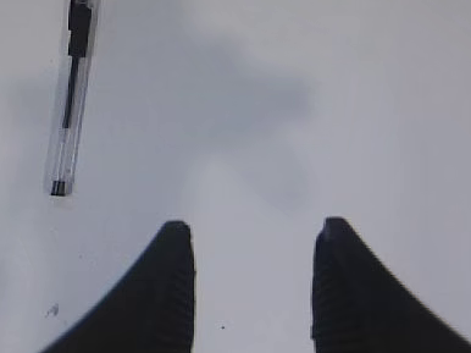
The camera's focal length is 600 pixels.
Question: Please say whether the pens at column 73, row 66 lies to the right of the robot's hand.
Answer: no

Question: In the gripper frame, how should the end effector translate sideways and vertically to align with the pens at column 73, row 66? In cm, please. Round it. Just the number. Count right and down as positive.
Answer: -10, 5

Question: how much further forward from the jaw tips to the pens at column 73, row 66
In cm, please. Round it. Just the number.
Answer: 24

